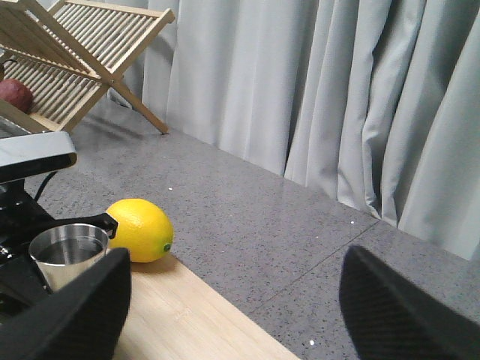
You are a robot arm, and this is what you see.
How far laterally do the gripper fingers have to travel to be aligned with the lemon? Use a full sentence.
The off-center distance of the lemon from the gripper centerline is 9.5 centimeters to the left.
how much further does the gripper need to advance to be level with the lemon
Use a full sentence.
The lemon lies ahead of the gripper tips, along the gripper axis, by 23.2 centimeters.
